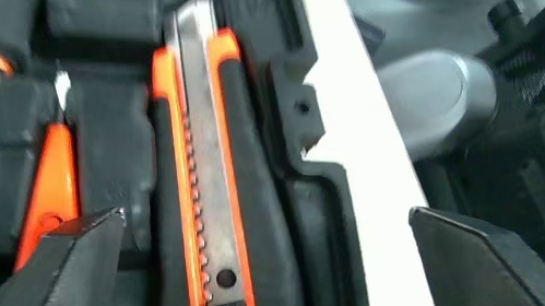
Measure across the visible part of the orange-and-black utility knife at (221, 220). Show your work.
Real size ≈ 3.3 cm
Edge pixels: (158, 225), (283, 217)
Apparent size = √((283 − 158)² + (225 − 217)²) = 125 px
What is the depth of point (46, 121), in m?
0.117
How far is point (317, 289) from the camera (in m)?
0.113
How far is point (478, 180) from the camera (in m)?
0.333
